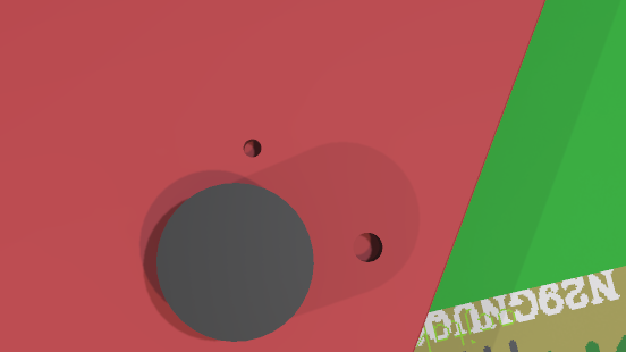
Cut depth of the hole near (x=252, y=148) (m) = 0.008
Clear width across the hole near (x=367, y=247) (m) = 0.008
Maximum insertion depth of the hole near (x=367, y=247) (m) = 0.009
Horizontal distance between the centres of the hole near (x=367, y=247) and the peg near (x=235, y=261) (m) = 0.037
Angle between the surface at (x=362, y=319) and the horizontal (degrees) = 0
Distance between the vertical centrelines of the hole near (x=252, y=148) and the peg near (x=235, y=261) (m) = 0.032
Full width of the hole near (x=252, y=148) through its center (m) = 0.005
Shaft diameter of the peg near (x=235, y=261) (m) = 0.041
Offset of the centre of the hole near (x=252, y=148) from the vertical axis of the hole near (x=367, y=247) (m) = 0.043
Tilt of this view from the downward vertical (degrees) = 3
